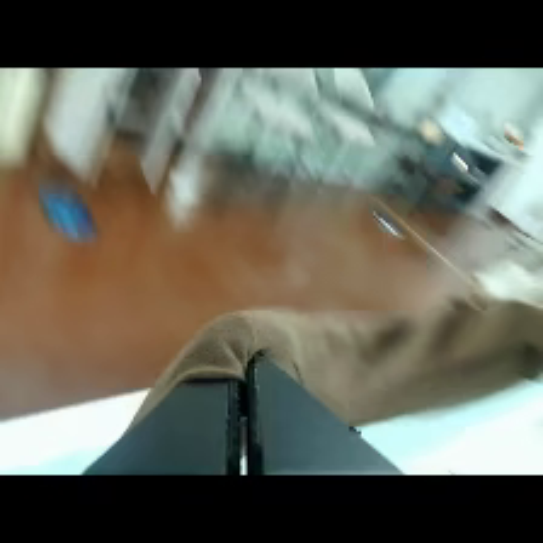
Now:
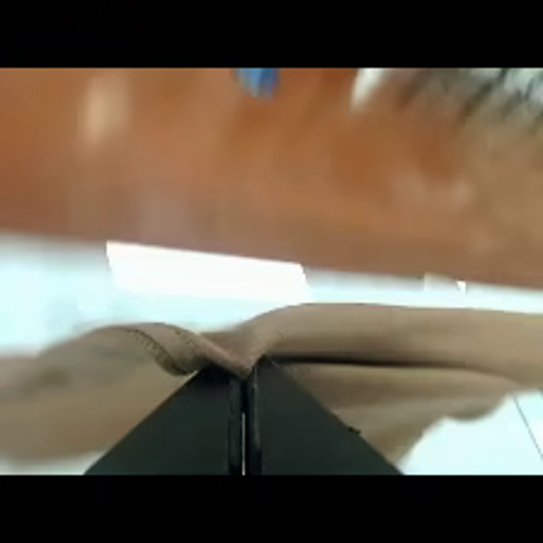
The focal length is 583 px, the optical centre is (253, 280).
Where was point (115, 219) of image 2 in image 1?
out of view
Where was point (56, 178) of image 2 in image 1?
out of view
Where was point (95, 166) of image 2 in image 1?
out of view
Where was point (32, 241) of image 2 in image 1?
out of view
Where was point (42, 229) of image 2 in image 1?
out of view
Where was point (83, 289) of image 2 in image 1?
out of view
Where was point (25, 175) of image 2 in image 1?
out of view
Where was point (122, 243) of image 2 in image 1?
out of view
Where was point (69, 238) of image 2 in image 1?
out of view
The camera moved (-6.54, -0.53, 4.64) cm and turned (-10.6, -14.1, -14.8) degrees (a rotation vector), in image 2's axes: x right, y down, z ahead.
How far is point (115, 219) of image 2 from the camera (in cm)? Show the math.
In image 1: out of view, so can't triangulate
Depth ≈ 75.2 cm
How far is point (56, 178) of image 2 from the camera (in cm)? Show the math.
In image 1: out of view, so can't triangulate
Depth ≈ 73.2 cm
